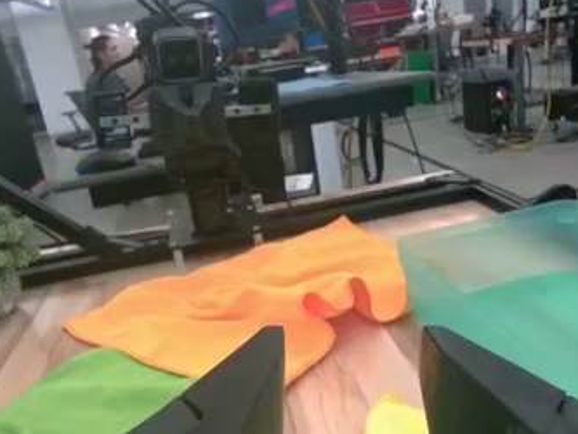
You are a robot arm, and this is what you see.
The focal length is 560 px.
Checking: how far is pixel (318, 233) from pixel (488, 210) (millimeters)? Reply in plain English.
Looks like 244 mm.
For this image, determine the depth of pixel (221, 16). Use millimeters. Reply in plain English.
That's 1148 mm.
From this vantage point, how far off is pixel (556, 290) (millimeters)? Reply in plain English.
500 mm or so.
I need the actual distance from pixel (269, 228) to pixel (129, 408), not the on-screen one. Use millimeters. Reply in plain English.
Approximately 410 mm.
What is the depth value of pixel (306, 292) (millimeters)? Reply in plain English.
The camera is 510 mm from pixel (306, 292).
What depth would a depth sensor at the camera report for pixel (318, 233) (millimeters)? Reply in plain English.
It's roughly 733 mm from the lens.
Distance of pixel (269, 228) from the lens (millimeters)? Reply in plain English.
It's 787 mm away.
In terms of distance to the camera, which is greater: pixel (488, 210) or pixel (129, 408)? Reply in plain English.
I'd go with pixel (488, 210).
